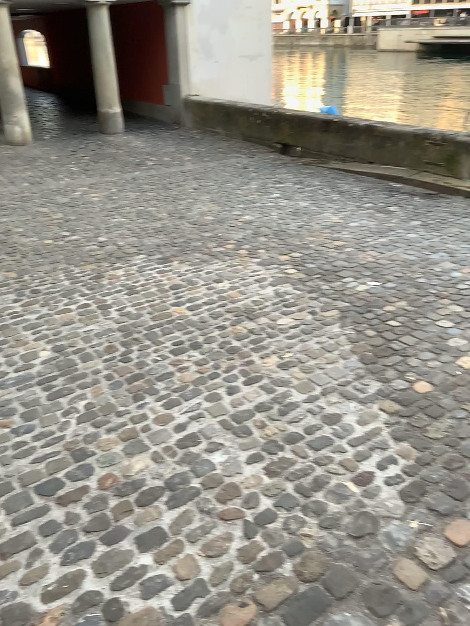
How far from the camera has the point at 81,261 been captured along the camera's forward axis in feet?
13.3

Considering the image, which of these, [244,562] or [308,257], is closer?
[244,562]

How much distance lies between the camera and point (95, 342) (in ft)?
9.63

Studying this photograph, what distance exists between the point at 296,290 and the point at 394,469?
1.74 m

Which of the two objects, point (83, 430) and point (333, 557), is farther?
point (83, 430)

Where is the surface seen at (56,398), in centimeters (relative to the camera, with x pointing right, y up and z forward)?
(-84, -41, 246)

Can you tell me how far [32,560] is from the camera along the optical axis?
170 cm

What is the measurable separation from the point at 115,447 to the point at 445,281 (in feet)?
8.75

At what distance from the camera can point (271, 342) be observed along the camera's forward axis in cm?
296

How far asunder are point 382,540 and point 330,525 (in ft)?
0.57

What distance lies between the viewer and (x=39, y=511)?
1.87 m

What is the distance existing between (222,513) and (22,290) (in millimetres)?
2370

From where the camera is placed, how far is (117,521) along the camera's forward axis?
6.00 ft

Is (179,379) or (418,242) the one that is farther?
(418,242)

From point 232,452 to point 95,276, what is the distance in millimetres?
2112

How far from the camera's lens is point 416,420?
2318mm

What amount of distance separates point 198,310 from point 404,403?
55.8 inches

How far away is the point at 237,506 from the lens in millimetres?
1882

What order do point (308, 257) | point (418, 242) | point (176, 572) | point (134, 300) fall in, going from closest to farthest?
point (176, 572)
point (134, 300)
point (308, 257)
point (418, 242)

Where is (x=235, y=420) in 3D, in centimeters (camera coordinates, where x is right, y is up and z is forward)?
(0, -49, 232)

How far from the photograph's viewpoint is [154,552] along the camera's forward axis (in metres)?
1.71

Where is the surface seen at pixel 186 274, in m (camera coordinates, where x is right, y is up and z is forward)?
(-0.37, 0.28, 3.85)

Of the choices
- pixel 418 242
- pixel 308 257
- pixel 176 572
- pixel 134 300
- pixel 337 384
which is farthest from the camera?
pixel 418 242
